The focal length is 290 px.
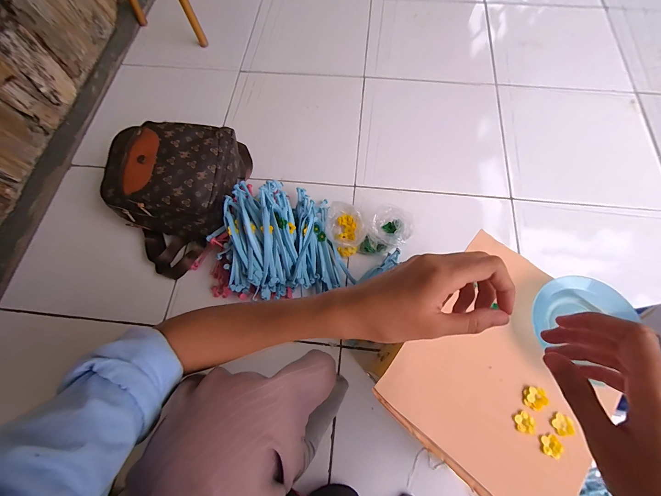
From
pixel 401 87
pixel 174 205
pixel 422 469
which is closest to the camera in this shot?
pixel 422 469

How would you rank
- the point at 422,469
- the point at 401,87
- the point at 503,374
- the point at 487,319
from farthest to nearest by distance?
the point at 401,87 → the point at 422,469 → the point at 503,374 → the point at 487,319

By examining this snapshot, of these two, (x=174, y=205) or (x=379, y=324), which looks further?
(x=174, y=205)

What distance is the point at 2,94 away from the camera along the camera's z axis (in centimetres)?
63.0

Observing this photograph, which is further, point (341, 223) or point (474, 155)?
point (474, 155)

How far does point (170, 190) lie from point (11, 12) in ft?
1.902

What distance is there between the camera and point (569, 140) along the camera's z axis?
818mm

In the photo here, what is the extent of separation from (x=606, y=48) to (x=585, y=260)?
2.088 ft

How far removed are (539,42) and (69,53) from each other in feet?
4.410

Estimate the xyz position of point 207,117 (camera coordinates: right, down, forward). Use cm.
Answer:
(-35.0, -37.1, 82.6)

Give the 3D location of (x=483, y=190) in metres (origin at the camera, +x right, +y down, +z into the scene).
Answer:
(0.491, -0.184, 0.931)

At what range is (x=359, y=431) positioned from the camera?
0.559 m

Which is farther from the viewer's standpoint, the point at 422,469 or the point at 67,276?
the point at 67,276

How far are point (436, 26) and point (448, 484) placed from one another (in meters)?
1.309

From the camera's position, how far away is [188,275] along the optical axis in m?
0.675

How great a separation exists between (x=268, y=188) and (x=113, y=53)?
75.2 cm

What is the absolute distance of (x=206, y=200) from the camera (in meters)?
0.616

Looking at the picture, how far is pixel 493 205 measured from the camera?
0.709 meters

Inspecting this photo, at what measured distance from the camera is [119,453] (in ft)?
0.674

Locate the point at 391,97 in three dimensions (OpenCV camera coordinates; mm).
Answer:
(176, -436, 840)

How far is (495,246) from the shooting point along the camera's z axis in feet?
1.370

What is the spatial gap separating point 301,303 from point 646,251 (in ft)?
3.051

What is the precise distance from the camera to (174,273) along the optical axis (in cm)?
64.8
